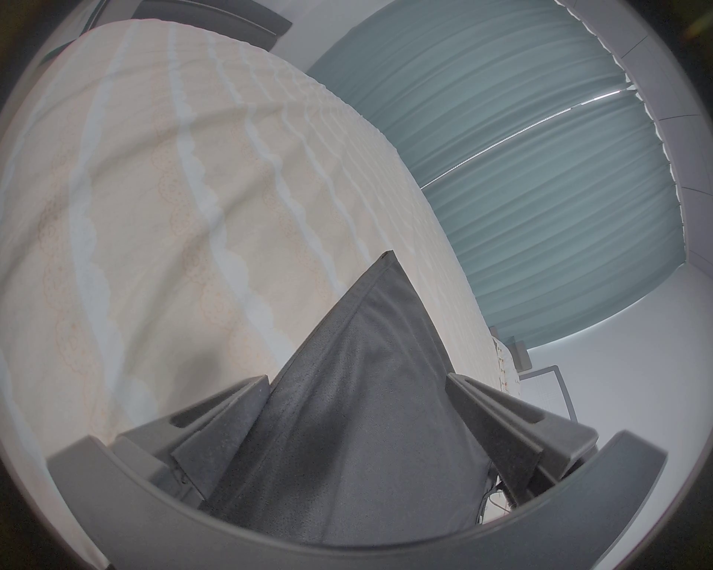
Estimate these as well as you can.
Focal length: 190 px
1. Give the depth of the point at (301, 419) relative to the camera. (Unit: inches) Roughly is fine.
Approximately 4in.
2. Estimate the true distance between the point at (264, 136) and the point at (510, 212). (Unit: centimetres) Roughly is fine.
About 160cm.
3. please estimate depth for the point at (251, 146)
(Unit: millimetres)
That's 141mm.
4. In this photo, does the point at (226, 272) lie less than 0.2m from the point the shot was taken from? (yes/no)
yes
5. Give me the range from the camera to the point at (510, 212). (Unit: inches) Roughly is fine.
Its depth is about 44in.
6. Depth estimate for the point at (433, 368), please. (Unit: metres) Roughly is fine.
It's 0.24m away.
